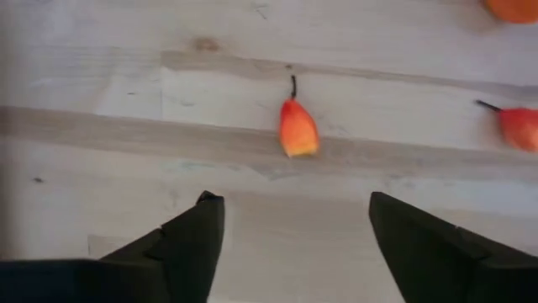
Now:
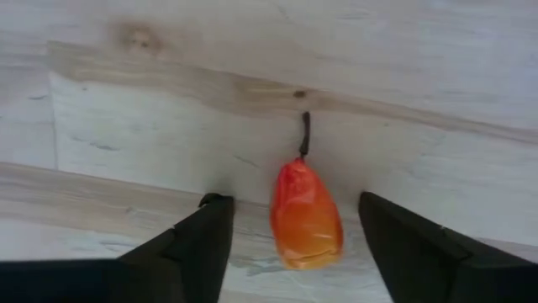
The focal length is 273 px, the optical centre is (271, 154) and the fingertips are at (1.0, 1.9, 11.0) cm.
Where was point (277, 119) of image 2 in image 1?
[279, 81]
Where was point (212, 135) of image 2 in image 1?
[244, 93]
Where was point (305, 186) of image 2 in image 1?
[295, 110]
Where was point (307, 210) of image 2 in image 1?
[297, 121]
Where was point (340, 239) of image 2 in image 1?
[317, 139]
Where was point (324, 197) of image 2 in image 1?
[305, 115]
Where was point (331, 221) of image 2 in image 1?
[310, 128]
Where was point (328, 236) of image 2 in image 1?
[309, 137]
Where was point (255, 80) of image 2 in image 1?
[265, 61]
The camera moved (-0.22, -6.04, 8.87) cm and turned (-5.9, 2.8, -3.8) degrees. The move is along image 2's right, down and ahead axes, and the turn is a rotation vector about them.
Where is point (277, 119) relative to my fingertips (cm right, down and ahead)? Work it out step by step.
Match in image 1: (279, 81)
Lens distortion: small
Corrected for the turn = (279, 81) rotated by (5.9, -2.8, 3.8) degrees = (272, 50)
Disparity in y = 50 − 119 = -69 px
Pixels from centre = 50 − 154 = -104 px
Depth = (focal length × move down − pixels from centre × move ahead) / disparity = (273 × (-6.04) − (-104) × 8.87) / (-69) = (-1648.92 − (-922.48)) / (-69) = -726.44 / (-69) = 10.5 cm
Right of the camera = (x − centre x) × depth / focal length = (277 − 271) × 10.5 / 273 = 0.2 cm
Down from the camera = (y − centre y) × depth / focal length = (119 − 154) × 10.5 / 273 = -1.3 cm
From the fingertips = (right, down, depth) − fingertips = (0.2, -1.3, 10.5) − (1.0, 1.9, 11.0) = (-0.8, -3.2, -0.5) cm
Would the fingertips close on that exact spot? no
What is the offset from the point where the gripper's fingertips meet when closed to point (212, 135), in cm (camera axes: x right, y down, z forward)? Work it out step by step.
Match in image 1: (244, 93)
Lens distortion: small
Corrected for the turn = (244, 93) rotated by (5.9, -2.8, 3.8) degrees = (235, 60)
Disparity in y = 60 − 135 = -75 px
Pixels from centre = 60 − 154 = -94 px
Depth = (focal length × move down − pixels from centre × move ahead) / disparity = (273 × (-6.04) − (-94) × 8.87) / (-75) = (-1648.92 − (-833.78)) / (-75) = -815.14 / (-75) = 10.9 cm
Right of the camera = (x − centre x) × depth / focal length = (212 − 271) × 10.9 / 273 = -2.4 cm
Down from the camera = (y − centre y) × depth / focal length = (135 − 154) × 10.9 / 273 = -0.8 cm
From the fingertips = (right, down, depth) − fingertips = (-2.4, -0.8, 10.9) − (1.0, 1.9, 11.0) = (-3.4, -2.7, -0.1) cm
Would the fingertips close on that exact spot? no
